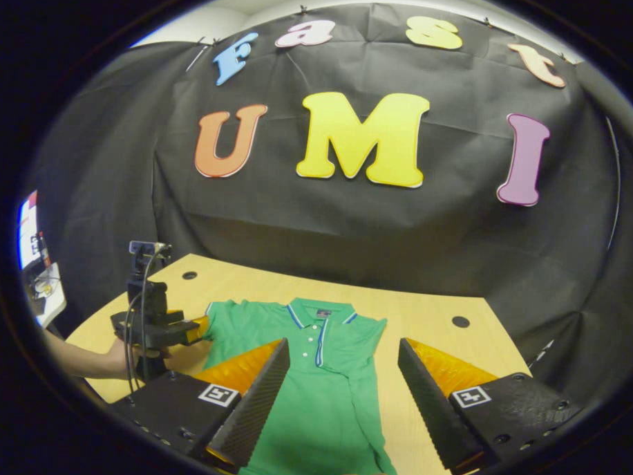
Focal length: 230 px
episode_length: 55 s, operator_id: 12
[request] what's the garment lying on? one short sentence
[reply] It's lying on a light wood-coloured table.
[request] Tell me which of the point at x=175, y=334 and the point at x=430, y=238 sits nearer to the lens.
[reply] The point at x=175, y=334
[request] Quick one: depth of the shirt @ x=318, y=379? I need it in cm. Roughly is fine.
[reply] 33 cm
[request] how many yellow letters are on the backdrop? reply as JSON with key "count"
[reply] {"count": 2}
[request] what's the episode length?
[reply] 55 s
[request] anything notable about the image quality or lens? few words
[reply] fisheye distortion, dark corners, slightly soft
